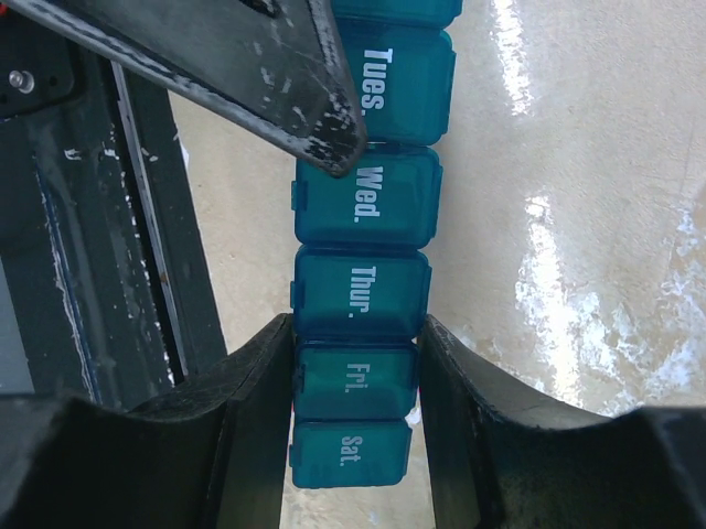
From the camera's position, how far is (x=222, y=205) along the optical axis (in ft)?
0.837

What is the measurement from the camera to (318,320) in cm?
12.6

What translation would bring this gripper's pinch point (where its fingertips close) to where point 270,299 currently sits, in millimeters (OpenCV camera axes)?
(-52, -1, 106)

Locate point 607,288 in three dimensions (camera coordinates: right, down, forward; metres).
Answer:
(0.120, 0.008, 0.210)

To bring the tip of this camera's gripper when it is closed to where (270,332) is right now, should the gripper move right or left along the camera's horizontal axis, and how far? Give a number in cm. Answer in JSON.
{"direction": "left", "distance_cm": 2.4}

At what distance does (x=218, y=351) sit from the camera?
27.0cm

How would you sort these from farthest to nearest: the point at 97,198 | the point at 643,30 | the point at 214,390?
1. the point at 97,198
2. the point at 643,30
3. the point at 214,390

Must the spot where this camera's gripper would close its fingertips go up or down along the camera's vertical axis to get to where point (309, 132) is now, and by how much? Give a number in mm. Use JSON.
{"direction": "up", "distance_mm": 48}

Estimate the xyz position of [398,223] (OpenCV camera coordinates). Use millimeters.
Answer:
(10, -13, 119)

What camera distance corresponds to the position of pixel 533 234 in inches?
8.48

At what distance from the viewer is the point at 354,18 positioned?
102 mm

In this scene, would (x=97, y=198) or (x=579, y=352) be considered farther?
(x=97, y=198)

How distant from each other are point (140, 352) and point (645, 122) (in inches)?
12.18

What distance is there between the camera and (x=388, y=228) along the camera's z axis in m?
0.119

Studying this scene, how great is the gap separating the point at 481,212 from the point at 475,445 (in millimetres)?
163

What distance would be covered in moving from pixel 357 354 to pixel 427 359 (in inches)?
0.82

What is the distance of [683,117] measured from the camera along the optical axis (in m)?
0.194

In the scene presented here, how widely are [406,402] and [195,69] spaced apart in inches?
4.27

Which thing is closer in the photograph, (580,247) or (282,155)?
(580,247)

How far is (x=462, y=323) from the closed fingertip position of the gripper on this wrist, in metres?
0.097

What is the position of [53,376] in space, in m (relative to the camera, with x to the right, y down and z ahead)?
(-0.210, 0.072, 0.292)

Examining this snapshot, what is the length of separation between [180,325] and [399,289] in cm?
19.8

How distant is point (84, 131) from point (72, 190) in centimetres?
3.8

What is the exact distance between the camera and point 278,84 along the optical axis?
91mm

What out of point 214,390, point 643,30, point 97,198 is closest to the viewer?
point 214,390

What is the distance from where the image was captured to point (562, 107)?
0.205m

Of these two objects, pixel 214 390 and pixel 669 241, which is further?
pixel 669 241
